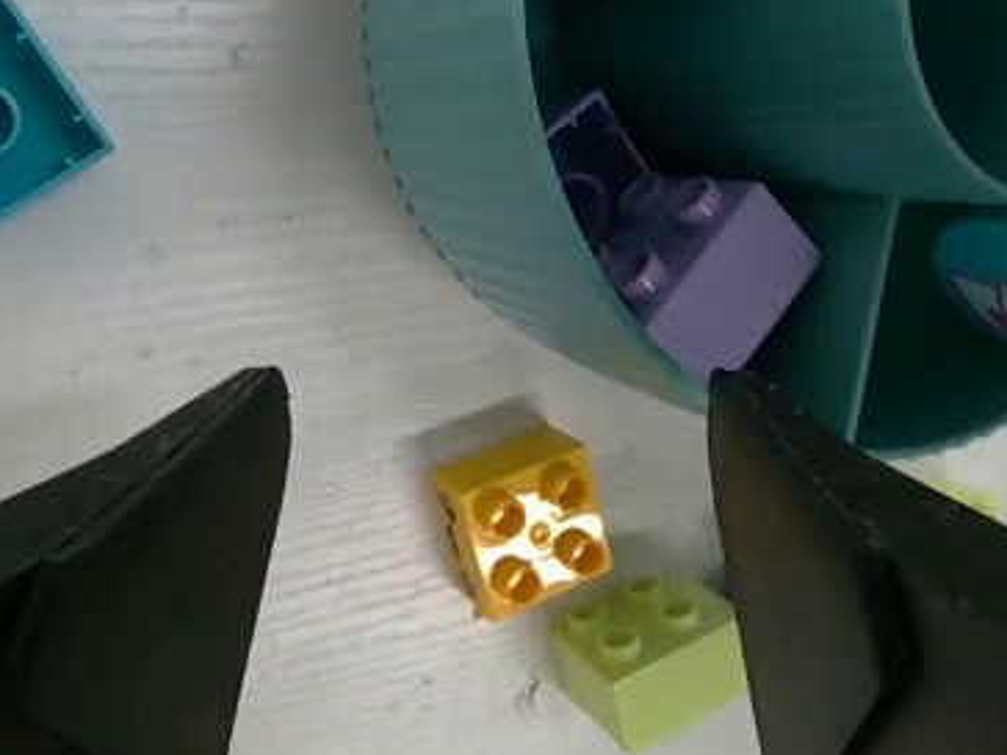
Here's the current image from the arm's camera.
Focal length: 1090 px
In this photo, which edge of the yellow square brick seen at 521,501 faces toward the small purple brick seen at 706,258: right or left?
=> right
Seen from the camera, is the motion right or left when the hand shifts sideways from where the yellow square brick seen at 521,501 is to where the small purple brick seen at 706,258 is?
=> right
